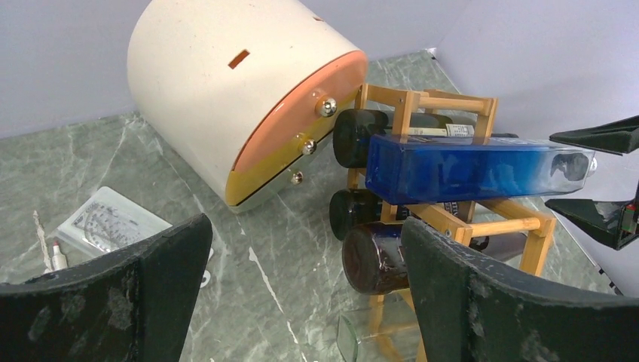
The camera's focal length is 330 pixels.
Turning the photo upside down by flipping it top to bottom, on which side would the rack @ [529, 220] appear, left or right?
right
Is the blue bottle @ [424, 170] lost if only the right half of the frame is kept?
no
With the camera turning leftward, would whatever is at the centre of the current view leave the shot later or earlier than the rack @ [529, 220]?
later
